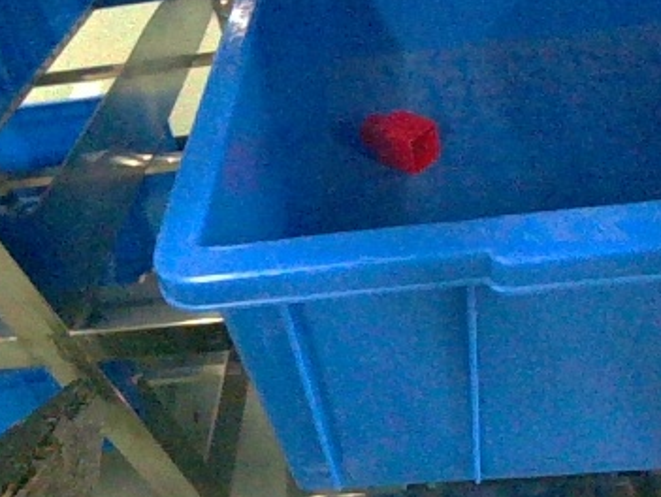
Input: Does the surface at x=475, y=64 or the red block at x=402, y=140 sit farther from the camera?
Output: surface at x=475, y=64
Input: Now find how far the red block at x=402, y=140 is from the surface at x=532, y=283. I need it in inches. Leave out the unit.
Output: 12.8
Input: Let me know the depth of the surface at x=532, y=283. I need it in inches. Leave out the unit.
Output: 9.5
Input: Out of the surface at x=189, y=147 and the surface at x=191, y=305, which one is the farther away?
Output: surface at x=189, y=147
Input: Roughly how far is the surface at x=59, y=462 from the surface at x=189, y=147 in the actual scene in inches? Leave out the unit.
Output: 10.0
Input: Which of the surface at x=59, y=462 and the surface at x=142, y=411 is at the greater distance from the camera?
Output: surface at x=142, y=411
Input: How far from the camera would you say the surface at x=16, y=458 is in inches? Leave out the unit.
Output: 3.2
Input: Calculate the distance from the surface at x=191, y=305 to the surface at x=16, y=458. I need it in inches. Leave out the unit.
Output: 7.2
